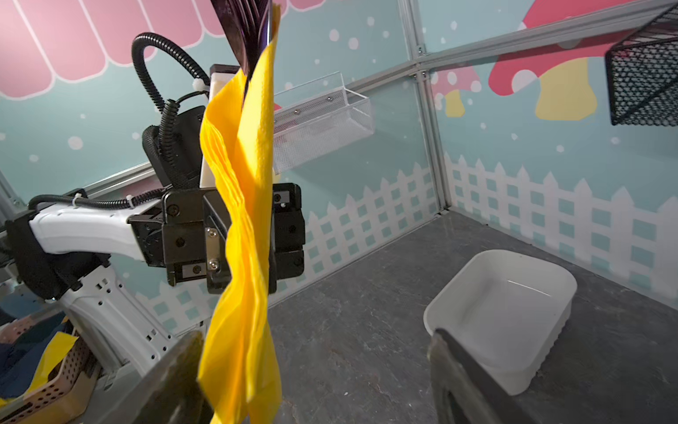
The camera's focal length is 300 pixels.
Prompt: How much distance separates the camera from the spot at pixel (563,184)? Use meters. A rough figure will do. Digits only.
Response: 0.63

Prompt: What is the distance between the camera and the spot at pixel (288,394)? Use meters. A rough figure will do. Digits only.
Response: 0.57

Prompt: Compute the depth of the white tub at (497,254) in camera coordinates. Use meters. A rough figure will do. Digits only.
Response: 0.63

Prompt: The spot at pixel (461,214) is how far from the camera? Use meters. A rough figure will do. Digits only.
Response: 0.89

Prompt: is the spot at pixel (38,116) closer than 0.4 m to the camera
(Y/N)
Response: N.

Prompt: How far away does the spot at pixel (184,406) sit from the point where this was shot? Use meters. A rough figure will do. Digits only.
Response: 0.08

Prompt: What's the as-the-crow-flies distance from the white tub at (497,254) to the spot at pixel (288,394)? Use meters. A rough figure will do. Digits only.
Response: 0.48

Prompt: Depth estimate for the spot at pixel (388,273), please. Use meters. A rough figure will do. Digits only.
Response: 0.77

